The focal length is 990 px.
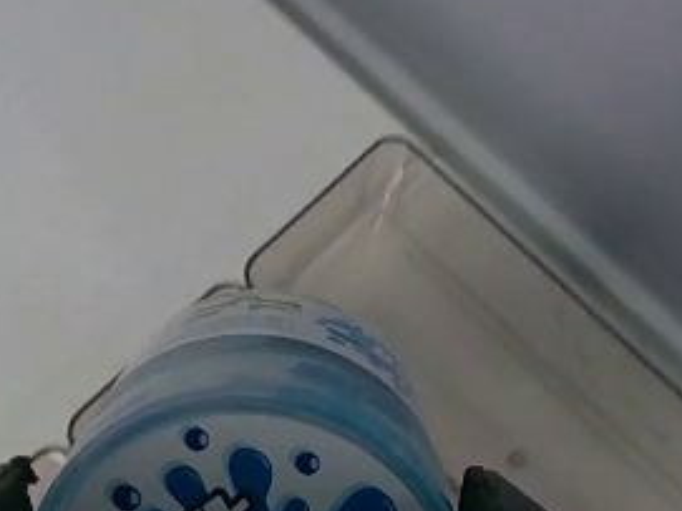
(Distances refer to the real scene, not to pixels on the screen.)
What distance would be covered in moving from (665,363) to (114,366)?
0.225m

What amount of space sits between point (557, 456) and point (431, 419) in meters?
0.050

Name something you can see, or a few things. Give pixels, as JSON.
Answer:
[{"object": "clear tan-tinted bins", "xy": [602, 414]}]

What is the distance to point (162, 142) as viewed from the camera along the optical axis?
1.359 ft

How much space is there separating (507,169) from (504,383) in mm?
107

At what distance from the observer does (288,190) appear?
410 mm

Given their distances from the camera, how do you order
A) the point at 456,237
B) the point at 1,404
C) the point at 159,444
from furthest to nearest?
1. the point at 456,237
2. the point at 1,404
3. the point at 159,444

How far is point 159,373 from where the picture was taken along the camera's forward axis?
0.143m

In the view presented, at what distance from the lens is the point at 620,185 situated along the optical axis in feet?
1.365

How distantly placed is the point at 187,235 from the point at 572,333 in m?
0.159

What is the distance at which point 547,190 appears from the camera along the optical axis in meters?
0.446

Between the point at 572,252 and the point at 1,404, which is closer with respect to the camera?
the point at 1,404

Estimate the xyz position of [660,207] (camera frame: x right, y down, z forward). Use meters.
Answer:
(0.127, -0.018, 0.406)

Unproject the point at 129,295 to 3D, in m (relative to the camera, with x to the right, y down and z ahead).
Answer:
(-0.085, 0.016, 0.391)

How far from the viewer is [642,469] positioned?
375mm

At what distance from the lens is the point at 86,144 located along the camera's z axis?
0.412 metres

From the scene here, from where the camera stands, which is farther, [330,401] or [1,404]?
[1,404]

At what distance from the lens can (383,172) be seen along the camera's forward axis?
0.347 metres
